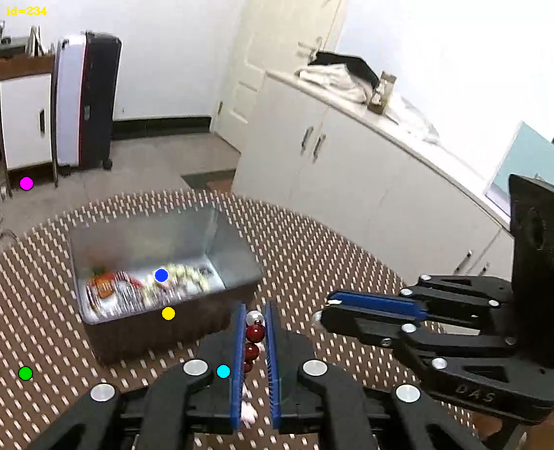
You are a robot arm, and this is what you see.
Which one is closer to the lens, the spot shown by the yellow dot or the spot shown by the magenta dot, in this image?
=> the spot shown by the yellow dot
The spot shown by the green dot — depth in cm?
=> 14.9 centimeters
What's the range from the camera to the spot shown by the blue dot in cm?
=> 27.3 centimeters
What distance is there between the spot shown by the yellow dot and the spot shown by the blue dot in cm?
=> 8.8 centimeters
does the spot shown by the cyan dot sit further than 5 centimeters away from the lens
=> yes
